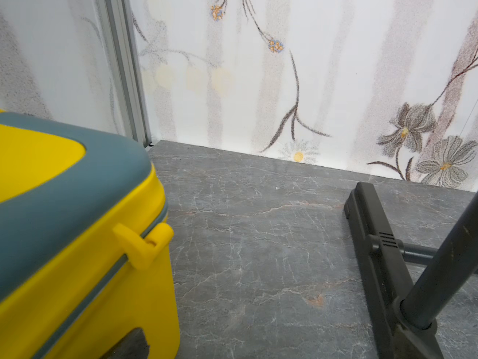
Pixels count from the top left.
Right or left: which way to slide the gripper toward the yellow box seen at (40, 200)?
Going by the photo, left.
